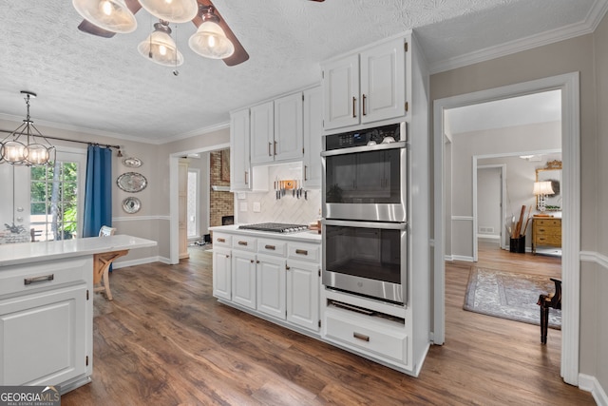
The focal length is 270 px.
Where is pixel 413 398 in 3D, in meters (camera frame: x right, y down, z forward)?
(0.72, 1.28, 1.78)

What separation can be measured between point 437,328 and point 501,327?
2.89ft

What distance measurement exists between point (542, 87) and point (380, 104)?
1199 mm

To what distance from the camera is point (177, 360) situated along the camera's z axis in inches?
87.2

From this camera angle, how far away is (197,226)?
8.02 metres

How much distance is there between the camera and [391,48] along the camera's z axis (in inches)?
79.9

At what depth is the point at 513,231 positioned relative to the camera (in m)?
6.77

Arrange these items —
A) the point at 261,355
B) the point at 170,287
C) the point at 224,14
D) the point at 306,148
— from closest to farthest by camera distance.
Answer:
the point at 224,14, the point at 261,355, the point at 306,148, the point at 170,287

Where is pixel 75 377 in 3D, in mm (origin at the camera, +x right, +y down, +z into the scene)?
(-1533, 1173, 1834)

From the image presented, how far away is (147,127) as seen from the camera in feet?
15.5

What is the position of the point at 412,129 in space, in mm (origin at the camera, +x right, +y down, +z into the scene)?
(787, -529, 1978)

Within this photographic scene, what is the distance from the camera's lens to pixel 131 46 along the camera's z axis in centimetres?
220

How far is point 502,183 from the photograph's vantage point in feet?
23.3

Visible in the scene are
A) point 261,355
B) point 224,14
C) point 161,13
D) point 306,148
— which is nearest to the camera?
point 161,13

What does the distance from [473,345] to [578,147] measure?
178 centimetres

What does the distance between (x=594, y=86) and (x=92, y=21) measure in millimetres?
2967

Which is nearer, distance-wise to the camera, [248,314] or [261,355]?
[261,355]

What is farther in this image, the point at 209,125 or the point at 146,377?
the point at 209,125

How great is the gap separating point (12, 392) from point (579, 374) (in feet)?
11.8

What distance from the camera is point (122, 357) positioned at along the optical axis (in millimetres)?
2252

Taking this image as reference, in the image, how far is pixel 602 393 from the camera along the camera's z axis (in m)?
1.70

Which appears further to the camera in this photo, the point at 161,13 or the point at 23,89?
the point at 23,89

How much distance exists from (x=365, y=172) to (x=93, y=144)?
4939 mm
